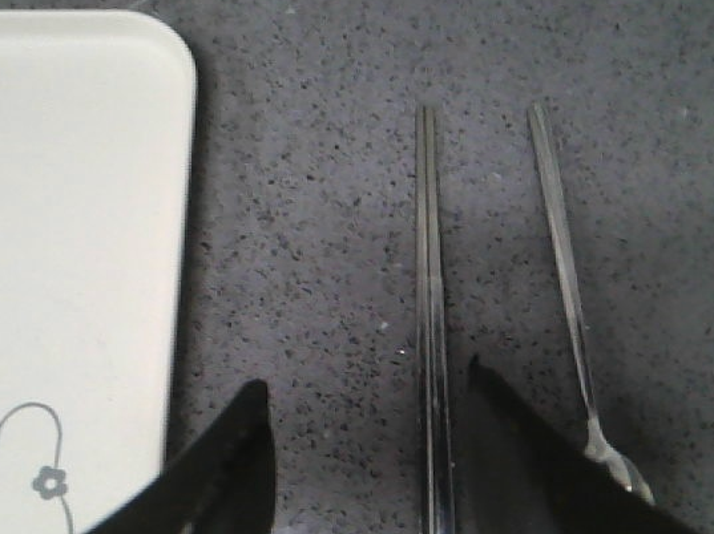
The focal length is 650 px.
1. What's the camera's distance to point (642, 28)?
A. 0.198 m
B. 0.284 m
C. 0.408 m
B. 0.284 m
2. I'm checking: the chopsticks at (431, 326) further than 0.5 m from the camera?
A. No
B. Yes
A. No
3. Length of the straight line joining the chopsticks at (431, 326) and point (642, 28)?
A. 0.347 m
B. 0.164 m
B. 0.164 m
